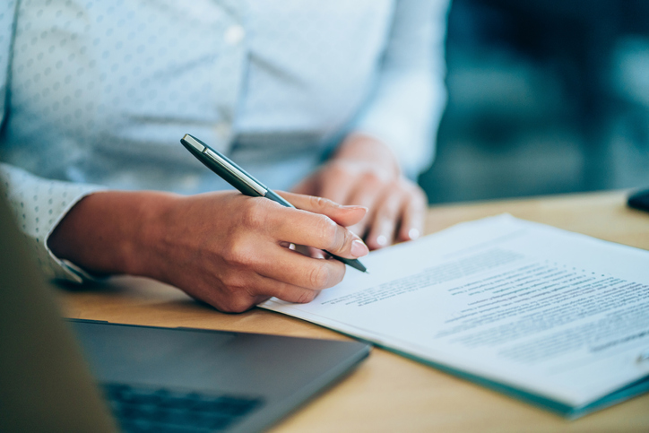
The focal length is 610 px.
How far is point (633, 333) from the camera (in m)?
0.289
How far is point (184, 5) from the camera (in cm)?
49.5
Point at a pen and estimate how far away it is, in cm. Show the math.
Pixel: (243, 180)
Opposite edges: (184, 137), (367, 270)
Apparent size = √((367 − 184)² + (270 − 137)²) = 226 px
True size ≈ 12.8 cm
Depth = focal length × true size ÷ apparent size = 610 × 12.8 ÷ 226 = 34.5 cm
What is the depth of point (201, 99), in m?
0.520
